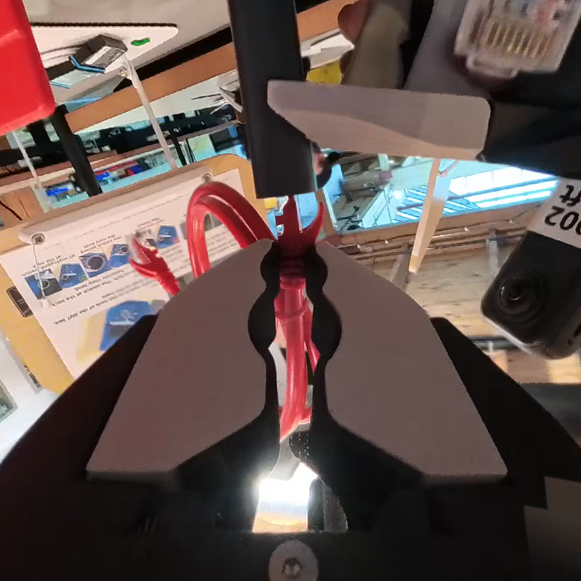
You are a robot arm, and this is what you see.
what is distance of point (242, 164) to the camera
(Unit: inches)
21.4 in

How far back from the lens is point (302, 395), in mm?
154 mm

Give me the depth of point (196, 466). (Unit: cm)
6.7 cm

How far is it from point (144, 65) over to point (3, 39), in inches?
21.1 in

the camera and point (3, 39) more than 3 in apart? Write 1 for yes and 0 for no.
1

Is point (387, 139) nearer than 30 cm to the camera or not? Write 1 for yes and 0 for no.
1

